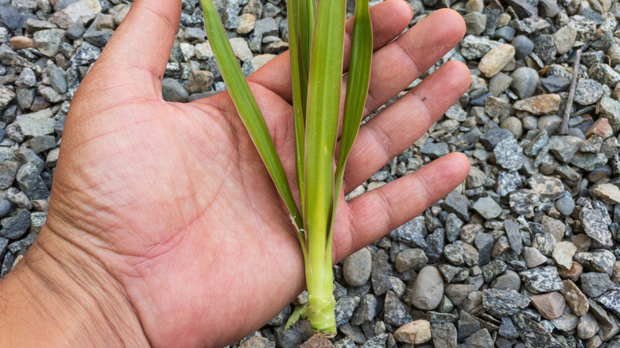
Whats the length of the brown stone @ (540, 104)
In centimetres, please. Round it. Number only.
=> 2
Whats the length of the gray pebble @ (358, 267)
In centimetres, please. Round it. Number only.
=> 2
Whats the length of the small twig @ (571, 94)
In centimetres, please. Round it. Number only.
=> 4
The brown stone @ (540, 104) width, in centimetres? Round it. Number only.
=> 1
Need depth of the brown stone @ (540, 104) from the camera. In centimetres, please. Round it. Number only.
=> 36
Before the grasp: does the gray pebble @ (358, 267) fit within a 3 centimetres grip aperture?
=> Yes.
